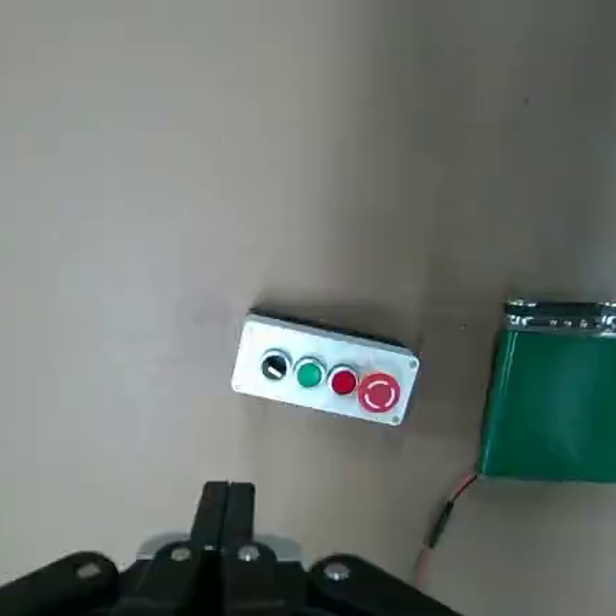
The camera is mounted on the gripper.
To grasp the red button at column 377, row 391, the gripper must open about 3.8 centimeters.
